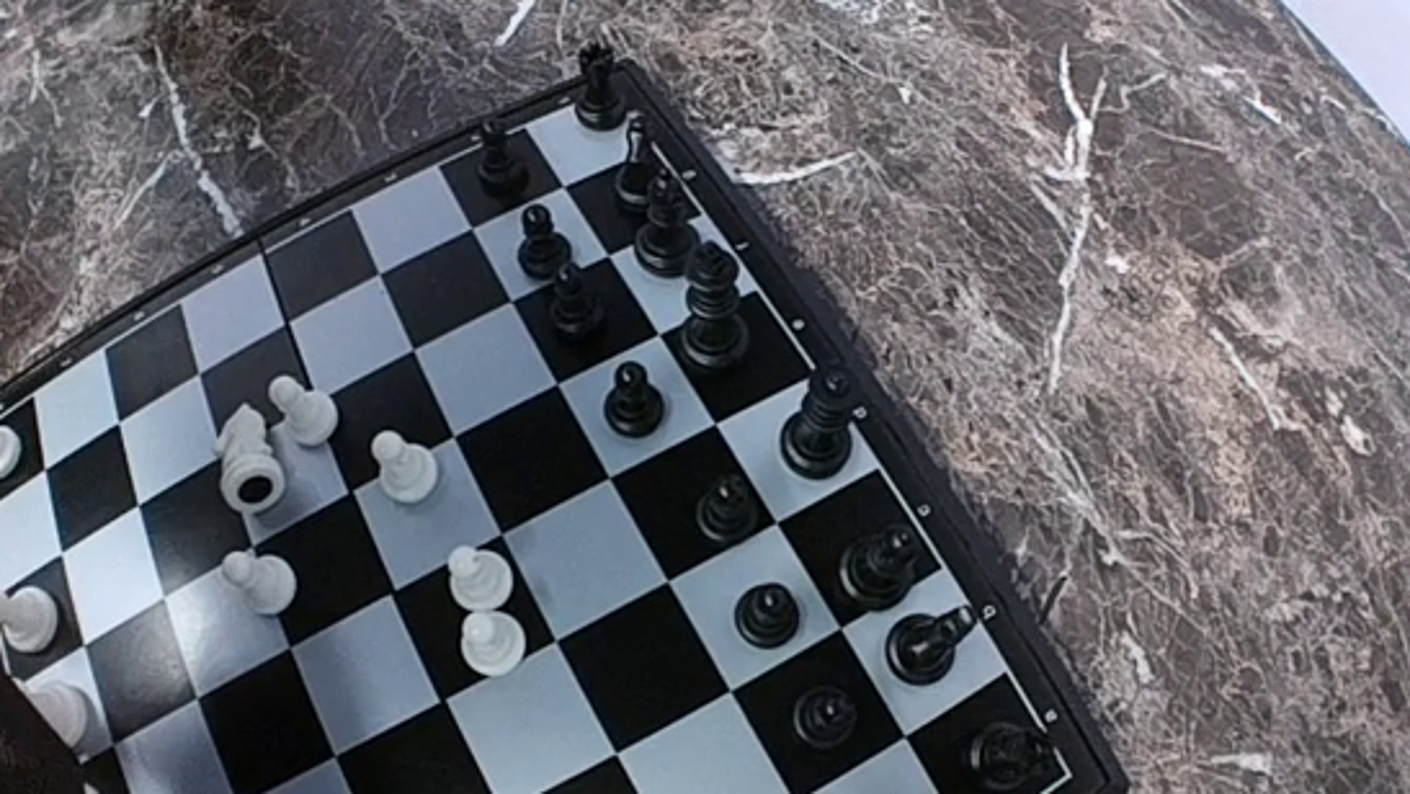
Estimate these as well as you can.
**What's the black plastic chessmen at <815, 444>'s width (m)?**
0.016 meters.

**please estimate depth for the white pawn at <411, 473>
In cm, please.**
22.1 centimeters.

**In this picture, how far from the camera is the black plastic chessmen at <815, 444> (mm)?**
222 millimeters.

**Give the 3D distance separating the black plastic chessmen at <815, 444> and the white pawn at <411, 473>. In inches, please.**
4.1 inches.

